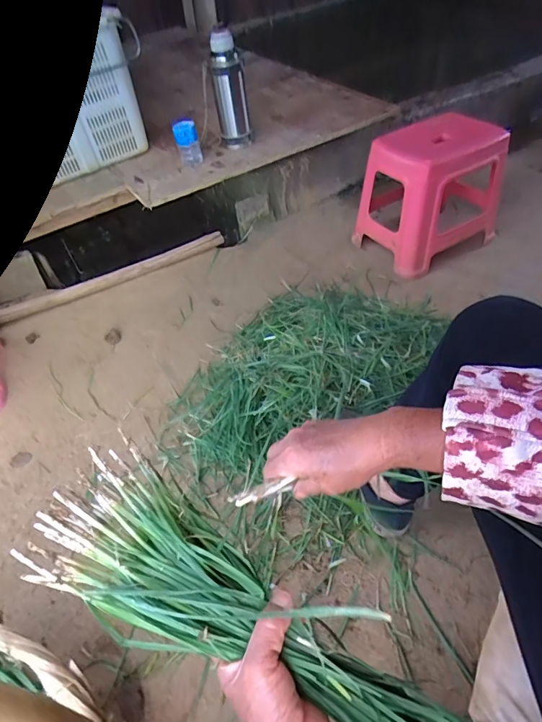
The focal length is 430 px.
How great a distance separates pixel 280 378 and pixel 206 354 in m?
0.31

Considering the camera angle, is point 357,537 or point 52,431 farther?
point 52,431

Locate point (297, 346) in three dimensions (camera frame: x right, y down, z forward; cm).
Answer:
(5.7, -3.0, 93.2)

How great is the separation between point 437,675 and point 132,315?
1028mm

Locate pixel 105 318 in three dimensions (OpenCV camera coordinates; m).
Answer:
(-0.458, -0.117, 1.197)

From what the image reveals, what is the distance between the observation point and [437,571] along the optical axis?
71.6 cm

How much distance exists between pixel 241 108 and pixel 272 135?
0.471 ft

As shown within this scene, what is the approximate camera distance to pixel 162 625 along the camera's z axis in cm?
35.0

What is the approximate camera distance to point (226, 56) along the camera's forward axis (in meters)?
1.22

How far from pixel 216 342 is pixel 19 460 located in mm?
511

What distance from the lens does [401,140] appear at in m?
1.12

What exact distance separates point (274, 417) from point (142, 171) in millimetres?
916

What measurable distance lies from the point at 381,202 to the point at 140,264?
818 millimetres

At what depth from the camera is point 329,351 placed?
90.6cm

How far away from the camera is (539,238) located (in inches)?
53.11

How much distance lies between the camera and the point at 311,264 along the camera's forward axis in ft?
4.49

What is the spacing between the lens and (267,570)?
73.9 centimetres

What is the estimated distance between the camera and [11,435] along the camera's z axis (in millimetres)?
963

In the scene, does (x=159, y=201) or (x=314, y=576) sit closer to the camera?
(x=314, y=576)

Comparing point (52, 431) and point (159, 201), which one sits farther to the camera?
point (159, 201)

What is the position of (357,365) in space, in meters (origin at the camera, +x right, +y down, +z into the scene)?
(0.177, 0.010, 0.888)

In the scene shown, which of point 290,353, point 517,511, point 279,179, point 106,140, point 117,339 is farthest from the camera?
point 279,179

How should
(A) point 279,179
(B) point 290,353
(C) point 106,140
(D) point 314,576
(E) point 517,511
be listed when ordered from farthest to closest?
(A) point 279,179 > (C) point 106,140 > (B) point 290,353 > (D) point 314,576 > (E) point 517,511
